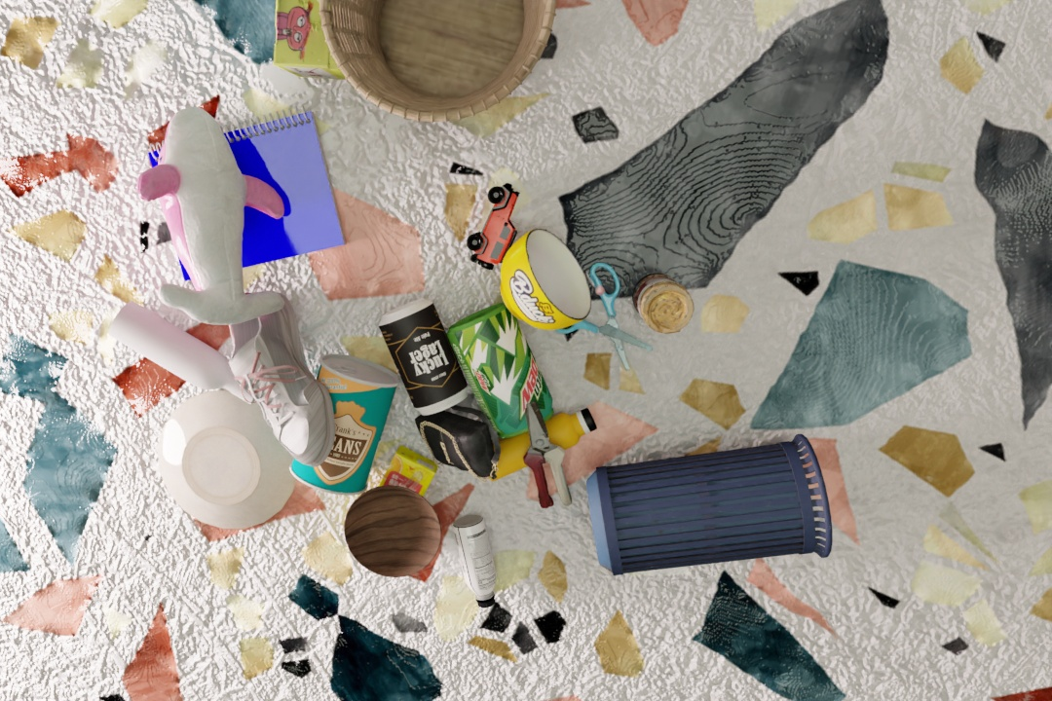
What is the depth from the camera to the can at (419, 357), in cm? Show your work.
Edges: (402, 306), (447, 410)
Physical span parallel to the image plane ≈ 13.6 cm
Span in pixels = √((447 − 402)² + (410 − 306)²) = 113 px
Focal length ≈ 890 px
Depth = focal length × physical span / span in pixels = 890 × 13.6 / 113 = 107.1 cm
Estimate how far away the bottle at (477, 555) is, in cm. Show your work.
Edges: (467, 514), (490, 606)
Physical span parallel to the image plane ≈ 12.0 cm
Span in pixels = √((490 − 467)² + (606 − 514)²) = 95 px
Depth = focal length × physical span / span in pixels = 890 × 12.0 / 95 = 112.4 cm
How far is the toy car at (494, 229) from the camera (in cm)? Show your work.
Edges: (511, 184), (475, 262)
Physical span parallel to the image plane ≈ 10.1 cm
Span in pixels = √((511 − 475)² + (262 − 184)²) = 86 px
Depth = focal length × physical span / span in pixels = 890 × 10.1 / 86 = 104.5 cm
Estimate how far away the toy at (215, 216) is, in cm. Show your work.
Edges: (191, 107), (233, 325)
Physical span parallel to the image plane ≈ 25.7 cm
Span in pixels = √((233 − 191)² + (325 − 107)²) = 222 px
Depth = focal length × physical span / span in pixels = 890 × 25.7 / 222 = 103.0 cm
